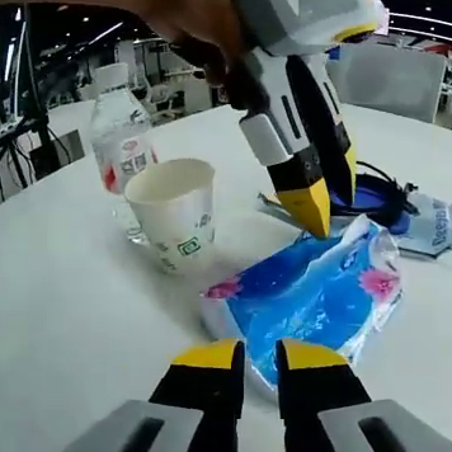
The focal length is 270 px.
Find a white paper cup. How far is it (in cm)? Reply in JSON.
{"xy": [184, 241], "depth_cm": 21.0}
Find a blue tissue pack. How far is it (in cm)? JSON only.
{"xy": [328, 291], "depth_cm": 17.8}
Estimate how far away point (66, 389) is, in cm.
13.7
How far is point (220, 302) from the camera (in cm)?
16.2
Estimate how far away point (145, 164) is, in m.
0.230
